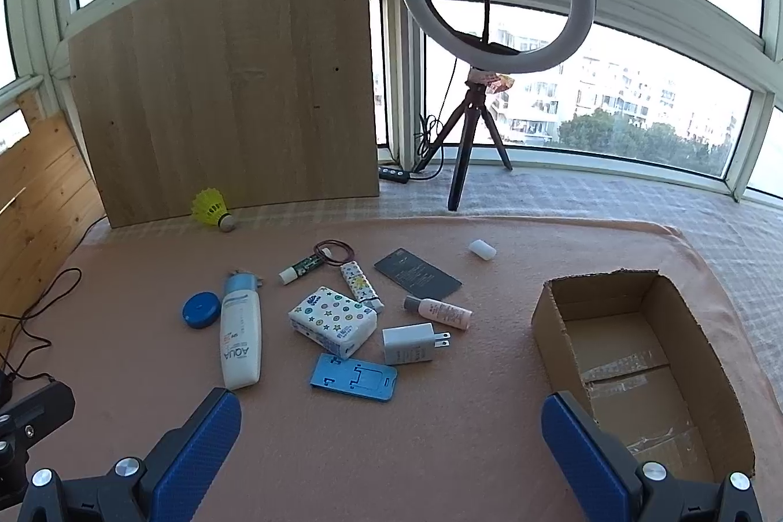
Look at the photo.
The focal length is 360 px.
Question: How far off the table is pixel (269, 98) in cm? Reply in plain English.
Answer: Measured up from the table, pixel (269, 98) is at 17.2cm.

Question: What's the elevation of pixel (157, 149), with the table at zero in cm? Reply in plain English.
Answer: Pixel (157, 149) is 13.1cm above the table.

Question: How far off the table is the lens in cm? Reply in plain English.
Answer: The lens's height over the table is 29.5cm.

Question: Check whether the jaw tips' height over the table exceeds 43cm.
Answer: Nope

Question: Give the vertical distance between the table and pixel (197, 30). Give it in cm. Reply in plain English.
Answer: Pixel (197, 30) is 30.9cm above the table.

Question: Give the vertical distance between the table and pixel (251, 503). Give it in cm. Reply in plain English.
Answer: Measured up from the table, pixel (251, 503) is at 0.0cm.

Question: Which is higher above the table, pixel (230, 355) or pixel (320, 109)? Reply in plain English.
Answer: The one that's higher is pixel (320, 109).

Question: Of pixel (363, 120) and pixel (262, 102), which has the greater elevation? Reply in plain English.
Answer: The one that's higher is pixel (262, 102).

